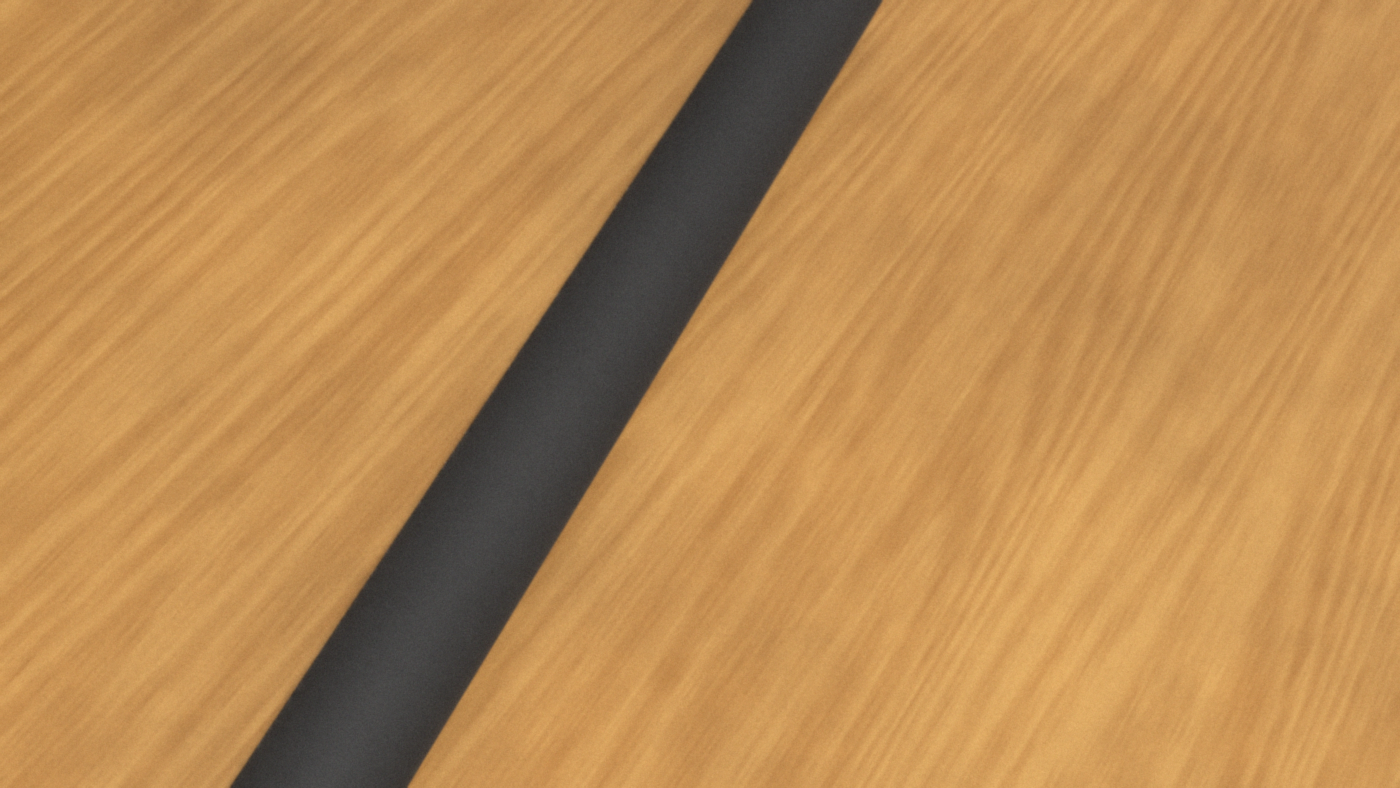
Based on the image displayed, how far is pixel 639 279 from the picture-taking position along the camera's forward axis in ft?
1.88

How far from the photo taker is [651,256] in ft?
1.90

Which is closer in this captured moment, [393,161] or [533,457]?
[533,457]

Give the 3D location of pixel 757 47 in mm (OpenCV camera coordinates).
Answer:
(12, -74, 632)

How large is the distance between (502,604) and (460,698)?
0.062 ft

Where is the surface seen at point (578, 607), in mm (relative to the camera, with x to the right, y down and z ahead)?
(-23, 40, 551)

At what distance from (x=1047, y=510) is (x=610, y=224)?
0.353 feet

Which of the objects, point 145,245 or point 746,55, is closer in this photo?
point 145,245

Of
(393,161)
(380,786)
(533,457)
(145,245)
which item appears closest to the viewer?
(380,786)

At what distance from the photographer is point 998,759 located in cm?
56.1

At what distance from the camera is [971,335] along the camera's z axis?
2.078 ft

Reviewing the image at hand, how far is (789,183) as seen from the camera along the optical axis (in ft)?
2.12

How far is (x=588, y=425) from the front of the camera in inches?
21.59

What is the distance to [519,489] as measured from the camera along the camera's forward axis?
1.740ft

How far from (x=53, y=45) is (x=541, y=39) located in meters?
0.11

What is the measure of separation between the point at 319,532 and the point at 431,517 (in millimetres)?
29

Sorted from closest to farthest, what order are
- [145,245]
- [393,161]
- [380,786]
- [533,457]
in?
[380,786]
[533,457]
[145,245]
[393,161]

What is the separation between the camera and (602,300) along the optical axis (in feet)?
1.86

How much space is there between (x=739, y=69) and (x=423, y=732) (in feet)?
0.62

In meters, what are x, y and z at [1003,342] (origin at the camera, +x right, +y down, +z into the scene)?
(0.065, -0.011, 0.635)

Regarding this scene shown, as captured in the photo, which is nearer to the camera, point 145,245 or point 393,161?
point 145,245

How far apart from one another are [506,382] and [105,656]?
0.09 metres

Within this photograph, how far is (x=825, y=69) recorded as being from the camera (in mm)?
641
